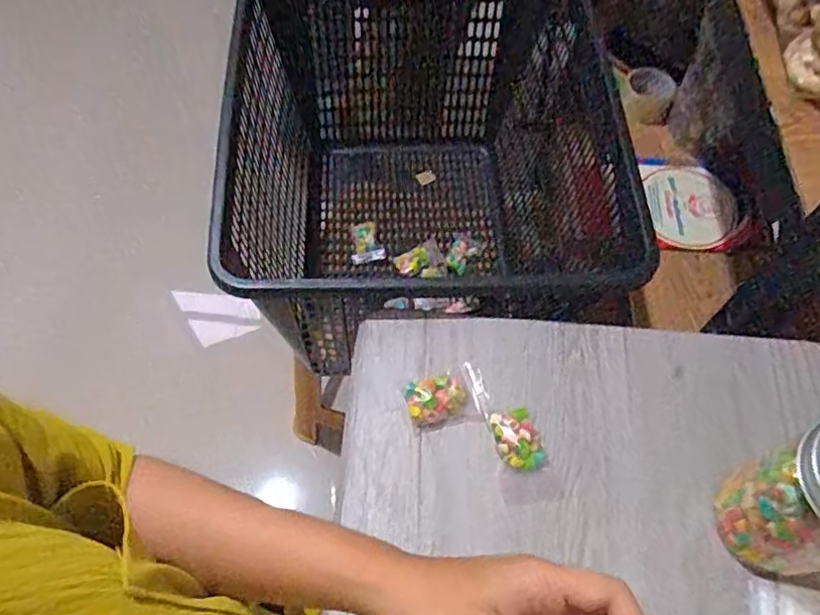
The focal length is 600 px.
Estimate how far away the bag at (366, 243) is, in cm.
95.9
